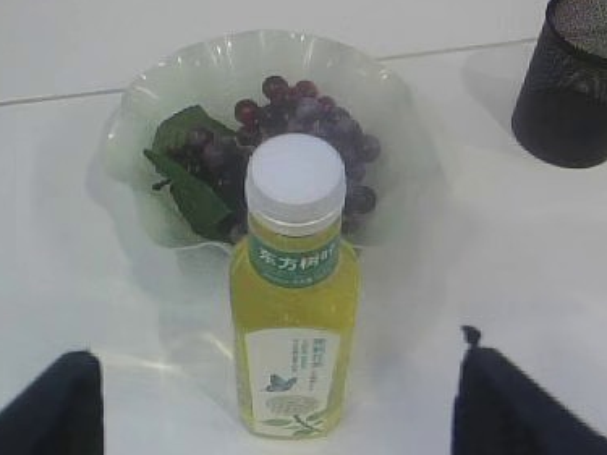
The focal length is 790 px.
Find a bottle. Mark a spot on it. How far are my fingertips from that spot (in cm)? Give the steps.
Where the fingertips would meet: pixel (277, 406), depth ≈ 12.0 cm
Bottle: pixel (292, 267), depth ≈ 33.4 cm
Forward = object depth - fingertip depth = 33.4 - 12.0 = 21.4 cm
Right of the fingertips ≈ 1.0 cm
Down from the fingertips ≈ -0.2 cm
Straight-line distance = √(forward² + right² + down²) = √(21.4² + 1.0² + (-0.2)²) = 21.4 cm
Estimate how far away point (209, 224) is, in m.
0.506
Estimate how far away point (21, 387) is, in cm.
47.8
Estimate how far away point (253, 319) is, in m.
0.358
